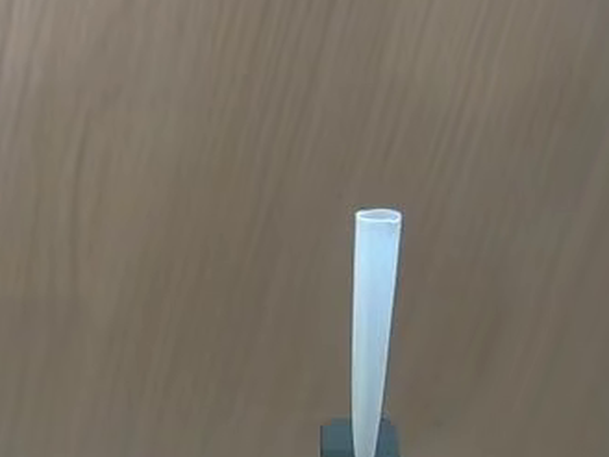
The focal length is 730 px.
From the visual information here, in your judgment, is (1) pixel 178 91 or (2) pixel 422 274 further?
(2) pixel 422 274

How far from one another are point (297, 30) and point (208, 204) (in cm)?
8.0

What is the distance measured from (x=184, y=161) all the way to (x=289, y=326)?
102mm

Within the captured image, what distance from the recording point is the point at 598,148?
0.413 metres

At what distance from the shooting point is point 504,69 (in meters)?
0.361

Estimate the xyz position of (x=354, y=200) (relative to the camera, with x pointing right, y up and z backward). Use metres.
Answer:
(0.024, 0.013, -0.347)

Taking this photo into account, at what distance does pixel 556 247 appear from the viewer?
16.92 inches

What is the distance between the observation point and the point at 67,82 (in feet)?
0.877

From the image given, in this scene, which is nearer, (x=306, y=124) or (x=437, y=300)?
(x=306, y=124)

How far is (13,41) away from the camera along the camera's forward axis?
0.836ft

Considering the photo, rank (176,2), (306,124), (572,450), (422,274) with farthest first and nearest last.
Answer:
(572,450) → (422,274) → (306,124) → (176,2)

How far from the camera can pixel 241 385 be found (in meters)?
0.352

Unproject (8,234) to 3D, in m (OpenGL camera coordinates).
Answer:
(-0.109, -0.002, -0.272)

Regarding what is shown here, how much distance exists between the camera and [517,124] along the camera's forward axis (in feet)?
1.242

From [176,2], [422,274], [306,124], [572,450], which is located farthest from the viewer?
[572,450]

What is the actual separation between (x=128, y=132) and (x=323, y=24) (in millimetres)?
91

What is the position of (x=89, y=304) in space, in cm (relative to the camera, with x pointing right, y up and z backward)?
(-8.7, -3.1, -29.7)

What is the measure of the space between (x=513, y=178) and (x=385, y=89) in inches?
4.00

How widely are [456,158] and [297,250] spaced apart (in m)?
0.095

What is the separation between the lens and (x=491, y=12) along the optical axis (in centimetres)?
34.5

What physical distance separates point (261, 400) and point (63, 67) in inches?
7.25

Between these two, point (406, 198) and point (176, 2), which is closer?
point (176, 2)

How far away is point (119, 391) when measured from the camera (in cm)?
31.8
